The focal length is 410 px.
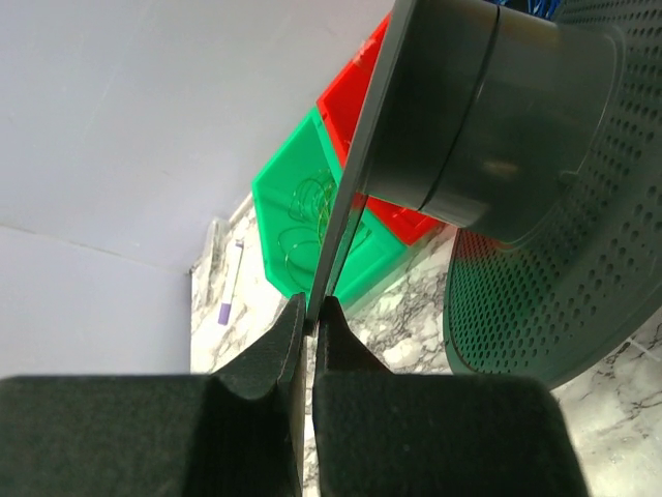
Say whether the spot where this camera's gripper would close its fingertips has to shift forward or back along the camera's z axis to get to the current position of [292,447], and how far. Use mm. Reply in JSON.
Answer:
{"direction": "back", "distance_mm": 84}

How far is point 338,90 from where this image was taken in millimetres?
401

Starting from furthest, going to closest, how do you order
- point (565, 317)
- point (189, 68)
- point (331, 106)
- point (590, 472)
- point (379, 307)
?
point (189, 68)
point (331, 106)
point (379, 307)
point (590, 472)
point (565, 317)

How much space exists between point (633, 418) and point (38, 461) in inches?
10.64

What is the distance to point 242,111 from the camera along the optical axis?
1.826 feet

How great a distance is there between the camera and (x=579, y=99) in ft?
0.394

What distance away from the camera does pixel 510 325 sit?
0.136 metres

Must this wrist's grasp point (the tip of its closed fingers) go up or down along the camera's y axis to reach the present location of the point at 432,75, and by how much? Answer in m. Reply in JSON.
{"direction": "up", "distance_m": 0.074}

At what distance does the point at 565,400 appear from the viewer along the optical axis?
0.791ft

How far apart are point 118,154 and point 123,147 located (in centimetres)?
1.6

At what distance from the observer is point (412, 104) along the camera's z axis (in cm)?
12.8

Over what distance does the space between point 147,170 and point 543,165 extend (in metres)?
0.594

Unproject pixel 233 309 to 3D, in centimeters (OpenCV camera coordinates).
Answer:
(-14.5, 8.0, 58.3)

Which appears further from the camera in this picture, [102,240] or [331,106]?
[102,240]

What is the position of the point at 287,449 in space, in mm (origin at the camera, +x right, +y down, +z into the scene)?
(-7, 30, 62)

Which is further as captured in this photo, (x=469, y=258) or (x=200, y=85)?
(x=200, y=85)

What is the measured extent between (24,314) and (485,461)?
0.709 metres

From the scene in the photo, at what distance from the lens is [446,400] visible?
3.2cm

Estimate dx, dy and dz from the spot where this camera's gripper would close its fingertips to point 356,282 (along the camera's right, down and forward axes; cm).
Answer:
(2.6, 0.6, 21.1)

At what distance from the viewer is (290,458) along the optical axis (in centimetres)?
6.5

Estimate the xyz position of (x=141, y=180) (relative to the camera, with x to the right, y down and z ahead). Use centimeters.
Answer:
(-29.4, -11.1, 61.4)

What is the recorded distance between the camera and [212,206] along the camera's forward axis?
683 mm

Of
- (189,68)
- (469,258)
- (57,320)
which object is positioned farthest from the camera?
(57,320)

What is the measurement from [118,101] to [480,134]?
525 mm

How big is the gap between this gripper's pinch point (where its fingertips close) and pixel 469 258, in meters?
0.088

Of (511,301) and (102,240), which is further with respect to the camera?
(102,240)

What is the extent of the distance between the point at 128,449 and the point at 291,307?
10.1 centimetres
